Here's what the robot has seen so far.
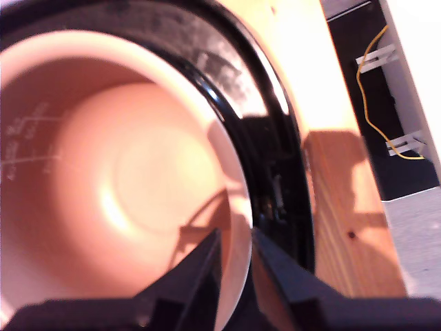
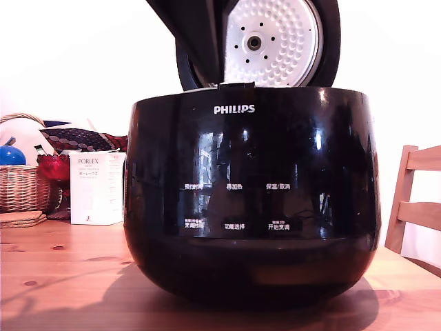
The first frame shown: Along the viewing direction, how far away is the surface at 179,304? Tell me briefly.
Looks like 7.4 cm.
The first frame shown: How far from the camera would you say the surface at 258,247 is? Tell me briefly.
About 11.1 cm.
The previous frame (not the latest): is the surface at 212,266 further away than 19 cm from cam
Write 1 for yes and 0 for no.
0
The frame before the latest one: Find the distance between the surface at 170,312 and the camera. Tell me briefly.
It's 6.8 cm away.
